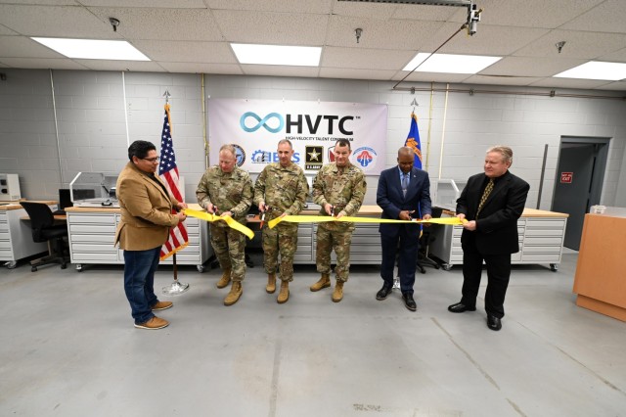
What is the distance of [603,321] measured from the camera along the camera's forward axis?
8.40ft

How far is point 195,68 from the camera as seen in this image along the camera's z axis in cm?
389

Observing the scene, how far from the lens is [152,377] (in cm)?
175

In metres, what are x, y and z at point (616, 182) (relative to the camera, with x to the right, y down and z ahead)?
(5.32, -0.45, 4.68)

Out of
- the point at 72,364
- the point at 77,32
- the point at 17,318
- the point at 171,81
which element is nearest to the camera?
the point at 72,364

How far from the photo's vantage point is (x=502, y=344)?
217cm

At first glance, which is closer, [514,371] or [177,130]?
[514,371]

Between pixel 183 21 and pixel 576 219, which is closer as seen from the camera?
pixel 183 21

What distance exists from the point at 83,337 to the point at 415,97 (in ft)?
16.5

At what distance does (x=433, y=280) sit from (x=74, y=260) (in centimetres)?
470

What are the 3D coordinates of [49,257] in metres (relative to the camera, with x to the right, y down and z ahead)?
(-3.73, 0.70, 3.78)

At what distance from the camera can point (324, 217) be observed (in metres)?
2.58

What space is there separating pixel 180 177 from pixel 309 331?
3126 millimetres

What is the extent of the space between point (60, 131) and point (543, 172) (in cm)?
791

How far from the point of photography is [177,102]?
13.6ft

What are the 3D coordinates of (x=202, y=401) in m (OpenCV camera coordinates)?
(-0.65, 1.14, 1.57)

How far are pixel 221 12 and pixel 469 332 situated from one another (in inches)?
145

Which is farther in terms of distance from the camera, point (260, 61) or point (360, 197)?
point (260, 61)

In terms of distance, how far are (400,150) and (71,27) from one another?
12.0ft

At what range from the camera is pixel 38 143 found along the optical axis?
4.12 meters

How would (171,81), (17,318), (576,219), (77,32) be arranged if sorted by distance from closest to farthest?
(17,318)
(77,32)
(171,81)
(576,219)

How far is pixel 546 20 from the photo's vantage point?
8.37ft

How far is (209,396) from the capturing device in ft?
5.27
